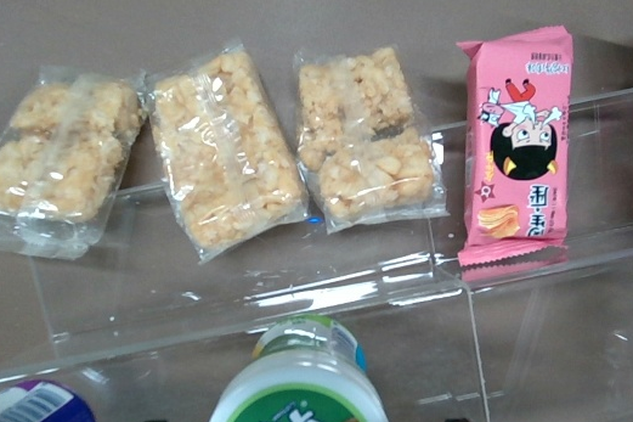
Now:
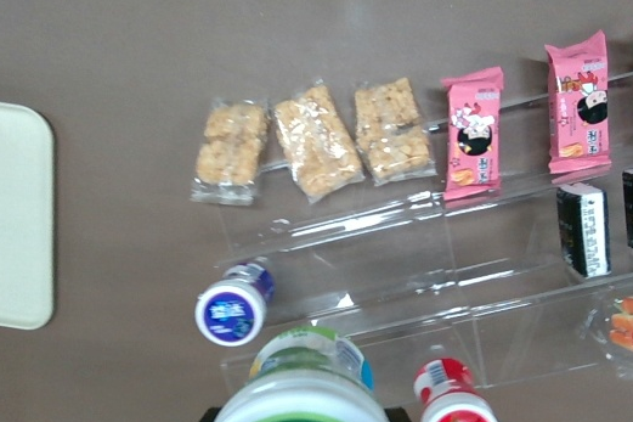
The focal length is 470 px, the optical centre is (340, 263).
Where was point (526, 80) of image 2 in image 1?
[590, 74]
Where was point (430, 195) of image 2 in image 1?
[431, 257]
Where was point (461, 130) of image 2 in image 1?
[497, 130]
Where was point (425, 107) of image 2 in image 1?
[424, 105]
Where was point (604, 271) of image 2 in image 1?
out of view
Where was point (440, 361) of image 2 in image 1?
out of view
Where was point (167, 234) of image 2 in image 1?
out of view
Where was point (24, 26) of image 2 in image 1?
out of view
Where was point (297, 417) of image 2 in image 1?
moved
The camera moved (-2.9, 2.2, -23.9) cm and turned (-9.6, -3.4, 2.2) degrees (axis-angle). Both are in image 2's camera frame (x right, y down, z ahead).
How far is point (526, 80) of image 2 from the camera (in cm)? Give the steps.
Same point in image 1: (590, 74)
Lens distortion: small
Corrected for the turn = (590, 74) rotated by (9.6, 3.4, -2.2) degrees = (642, -46)
Shift in y = -46 − 80 = -126 px
Pixels from centre = -46 − 263 = -309 px
Depth = (focal length × move down − pixels from centre × move ahead) ÷ shift = (470 × 2.2 − (-309) × (-23.9)) ÷ (-126) = (1034 − 7385.1) ÷ (-126) = -6351.1 ÷ (-126) = 50.4 cm
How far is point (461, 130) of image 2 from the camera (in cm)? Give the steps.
Same point in image 1: (497, 130)
Lens distortion: small
Corrected for the turn = (497, 130) rotated by (9.6, 3.4, -2.2) degrees = (533, 28)
Shift in y = 28 − 130 = -102 px
Pixels from centre = 28 − 263 = -235 px
Depth = (focal length × move down − pixels from centre × move ahead) ÷ shift = (470 × 2.2 − (-235) × (-23.9)) ÷ (-102) = (1034 − 5616.5) ÷ (-102) = -4582.5 ÷ (-102) = 44.9 cm
